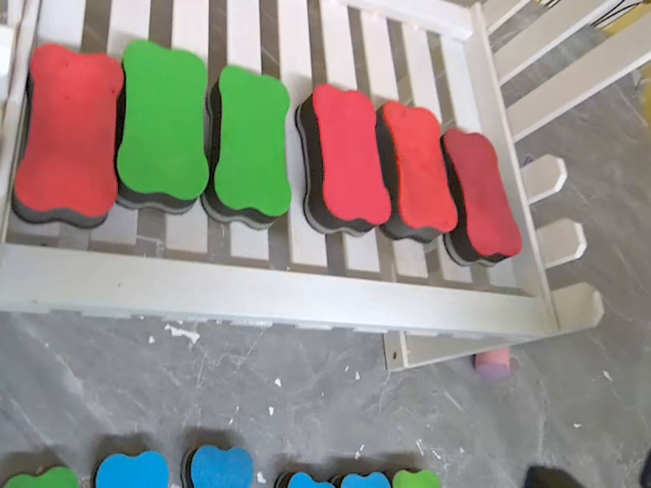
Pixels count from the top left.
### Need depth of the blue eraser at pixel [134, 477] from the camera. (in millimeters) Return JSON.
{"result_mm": 304}

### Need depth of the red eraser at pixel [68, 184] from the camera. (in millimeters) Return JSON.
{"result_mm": 210}

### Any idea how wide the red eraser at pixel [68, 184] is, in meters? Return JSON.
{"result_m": 0.033}

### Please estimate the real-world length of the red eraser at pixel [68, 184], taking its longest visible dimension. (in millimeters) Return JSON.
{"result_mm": 67}

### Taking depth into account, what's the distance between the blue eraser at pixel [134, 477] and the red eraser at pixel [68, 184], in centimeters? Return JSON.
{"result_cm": 17.7}

